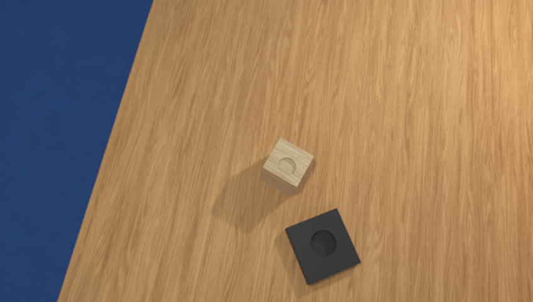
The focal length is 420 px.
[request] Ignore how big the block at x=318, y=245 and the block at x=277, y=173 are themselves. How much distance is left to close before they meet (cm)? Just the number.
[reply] 5.3
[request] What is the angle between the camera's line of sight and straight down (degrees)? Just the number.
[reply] 19
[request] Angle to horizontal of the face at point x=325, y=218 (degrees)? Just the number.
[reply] 0
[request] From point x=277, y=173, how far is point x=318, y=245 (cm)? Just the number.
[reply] 16.1
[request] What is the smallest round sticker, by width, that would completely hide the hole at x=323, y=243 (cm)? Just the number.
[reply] 4.8
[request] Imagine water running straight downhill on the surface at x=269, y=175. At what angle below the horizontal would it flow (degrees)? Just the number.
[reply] 90
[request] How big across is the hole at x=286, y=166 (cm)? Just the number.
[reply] 3.3
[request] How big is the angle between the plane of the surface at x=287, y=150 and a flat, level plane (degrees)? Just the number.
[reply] 0
